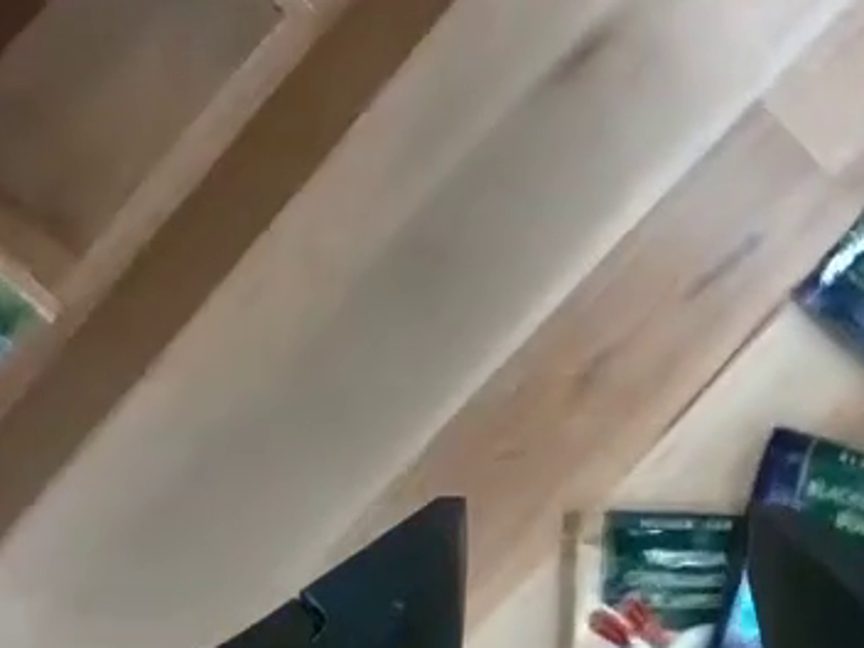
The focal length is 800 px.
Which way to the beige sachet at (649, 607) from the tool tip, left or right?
right

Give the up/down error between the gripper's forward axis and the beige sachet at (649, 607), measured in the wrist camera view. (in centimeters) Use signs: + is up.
-6.8

